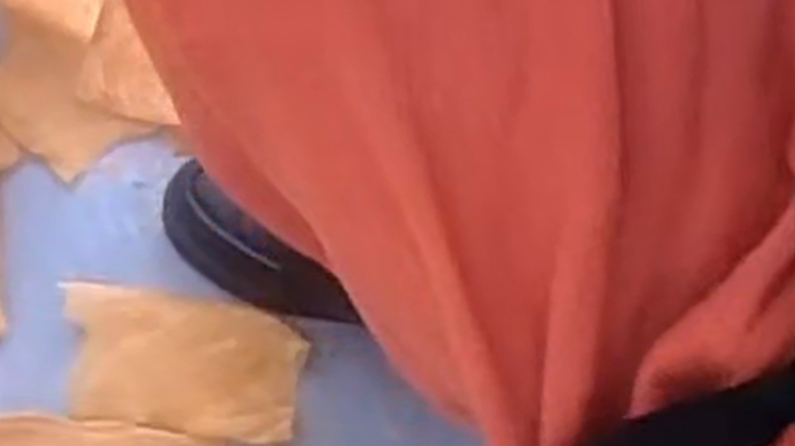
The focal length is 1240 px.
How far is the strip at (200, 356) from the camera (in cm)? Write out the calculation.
Endpoints: (65, 313), (308, 354)
True size ≈ 13.7 cm
Size in pixels = √((308 - 65)² + (354 - 313)²) = 246 px
Depth = focal length · true size / size in pixels = 1240 · 13.7 / 246 = 69.1 cm
